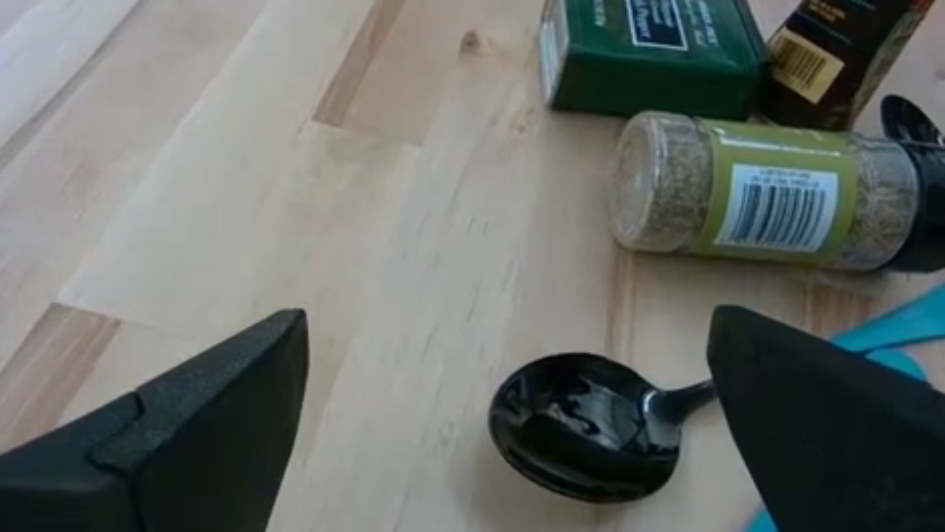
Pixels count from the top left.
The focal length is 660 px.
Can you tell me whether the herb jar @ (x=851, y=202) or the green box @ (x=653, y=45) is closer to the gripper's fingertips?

The herb jar.

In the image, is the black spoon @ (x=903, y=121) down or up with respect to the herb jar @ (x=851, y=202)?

Up.

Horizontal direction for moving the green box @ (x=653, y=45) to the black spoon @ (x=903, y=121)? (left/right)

Right.

